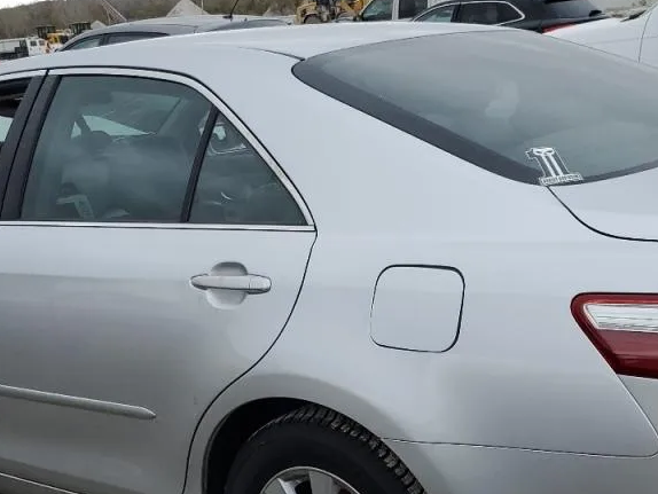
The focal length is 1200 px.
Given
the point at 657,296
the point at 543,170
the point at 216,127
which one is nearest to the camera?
the point at 657,296

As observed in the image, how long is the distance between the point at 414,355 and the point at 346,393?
180 millimetres

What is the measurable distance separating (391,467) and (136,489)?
0.93 metres

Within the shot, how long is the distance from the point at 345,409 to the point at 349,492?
226 mm

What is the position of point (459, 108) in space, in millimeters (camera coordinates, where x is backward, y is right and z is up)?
(-2916, 312, 330)

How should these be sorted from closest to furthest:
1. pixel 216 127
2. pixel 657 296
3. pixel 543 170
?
pixel 657 296
pixel 543 170
pixel 216 127

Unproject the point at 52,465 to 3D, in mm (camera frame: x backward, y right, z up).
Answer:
(-3398, -793, -626)

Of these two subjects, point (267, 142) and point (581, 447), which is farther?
point (267, 142)

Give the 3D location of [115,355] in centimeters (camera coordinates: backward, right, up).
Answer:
(-308, -55, -28)

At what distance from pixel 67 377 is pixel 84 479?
0.31 metres

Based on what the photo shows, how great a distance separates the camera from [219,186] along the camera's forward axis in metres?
3.03

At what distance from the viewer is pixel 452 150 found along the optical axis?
2.69 m

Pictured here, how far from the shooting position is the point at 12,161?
3583 millimetres

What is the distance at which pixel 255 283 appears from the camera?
2.79m

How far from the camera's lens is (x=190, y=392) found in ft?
9.54

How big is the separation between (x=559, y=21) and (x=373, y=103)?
45.2ft

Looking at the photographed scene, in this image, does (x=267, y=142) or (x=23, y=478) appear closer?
(x=267, y=142)

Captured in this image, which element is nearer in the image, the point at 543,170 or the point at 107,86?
the point at 543,170

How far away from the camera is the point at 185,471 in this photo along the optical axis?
302cm

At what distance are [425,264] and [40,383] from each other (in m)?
1.33

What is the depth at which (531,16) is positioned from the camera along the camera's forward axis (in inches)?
670

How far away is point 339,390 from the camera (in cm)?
256

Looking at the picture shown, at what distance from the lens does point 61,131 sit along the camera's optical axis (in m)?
3.52
